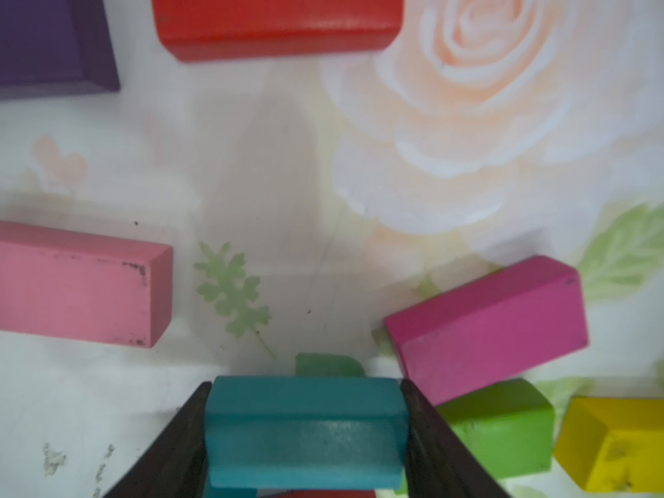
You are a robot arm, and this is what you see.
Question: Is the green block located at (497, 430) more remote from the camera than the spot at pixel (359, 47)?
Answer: yes

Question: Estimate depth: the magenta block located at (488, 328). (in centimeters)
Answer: 9.7 cm

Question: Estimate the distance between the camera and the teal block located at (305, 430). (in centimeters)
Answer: 7.8 cm

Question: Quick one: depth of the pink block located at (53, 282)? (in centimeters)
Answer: 7.6 cm

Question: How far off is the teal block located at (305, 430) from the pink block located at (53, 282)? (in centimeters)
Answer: 8.4 cm

